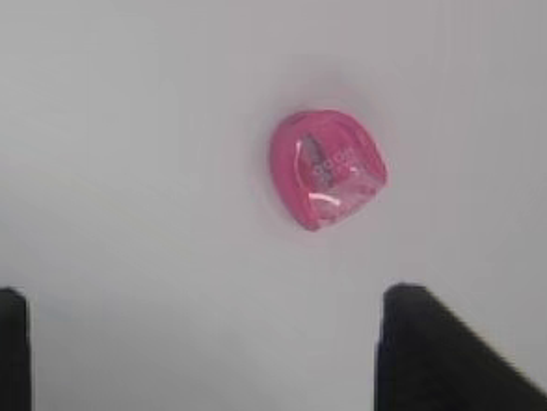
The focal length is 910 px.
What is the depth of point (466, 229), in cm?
35.7
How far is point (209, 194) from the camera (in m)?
0.33
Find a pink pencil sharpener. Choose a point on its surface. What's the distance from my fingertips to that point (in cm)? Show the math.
Where the fingertips would meet: pixel (206, 353), depth ≈ 12.0 cm
Pink pencil sharpener: pixel (328, 172), depth ≈ 32.3 cm
Forward = object depth − fingertip depth = 32.3 − 12.0 = 20.3 cm
Right of the fingertips ≈ 4.7 cm
Down from the fingertips ≈ -1.1 cm
Straight-line distance = √(forward² + right² + down²) = √(20.3² + 4.7² + (-1.1)²) = 20.9 cm
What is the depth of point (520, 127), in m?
0.36
